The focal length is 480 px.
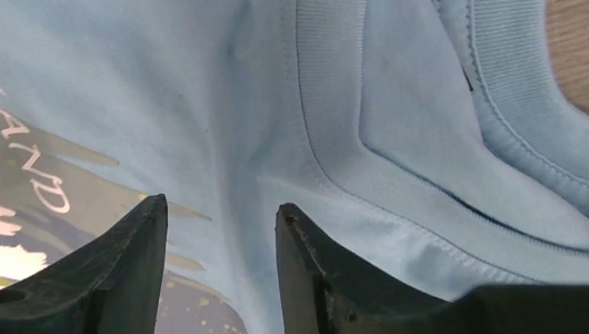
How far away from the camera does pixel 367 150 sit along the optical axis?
6.10 inches

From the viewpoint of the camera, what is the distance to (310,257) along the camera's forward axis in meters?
0.10

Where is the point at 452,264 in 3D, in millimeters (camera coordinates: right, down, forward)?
(51, 32, 167)

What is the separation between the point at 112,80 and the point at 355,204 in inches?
3.55

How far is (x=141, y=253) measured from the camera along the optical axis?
0.10 meters

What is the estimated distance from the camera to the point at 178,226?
17.6 cm

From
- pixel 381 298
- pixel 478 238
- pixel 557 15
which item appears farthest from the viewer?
pixel 478 238

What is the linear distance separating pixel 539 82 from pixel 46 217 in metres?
0.17

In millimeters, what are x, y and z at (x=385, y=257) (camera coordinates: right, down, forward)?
(30, 31, 171)

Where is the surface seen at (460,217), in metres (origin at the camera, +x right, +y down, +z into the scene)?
(0.051, 0.016, 0.159)

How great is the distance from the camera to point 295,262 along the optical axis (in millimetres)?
106

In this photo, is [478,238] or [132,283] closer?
[132,283]

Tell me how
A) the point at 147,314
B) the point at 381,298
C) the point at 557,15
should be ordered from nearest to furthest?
the point at 381,298, the point at 147,314, the point at 557,15

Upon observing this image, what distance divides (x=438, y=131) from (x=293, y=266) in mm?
68

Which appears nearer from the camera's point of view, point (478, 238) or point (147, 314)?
point (147, 314)

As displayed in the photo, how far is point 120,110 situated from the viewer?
0.16 meters

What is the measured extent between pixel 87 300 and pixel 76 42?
0.11 metres

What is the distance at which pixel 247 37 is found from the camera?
0.464ft

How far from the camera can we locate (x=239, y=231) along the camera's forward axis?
17.4 centimetres

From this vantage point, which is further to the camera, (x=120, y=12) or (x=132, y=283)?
(x=120, y=12)

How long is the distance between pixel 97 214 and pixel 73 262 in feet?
0.31

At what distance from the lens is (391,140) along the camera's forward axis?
153 millimetres

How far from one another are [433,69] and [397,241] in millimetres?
59
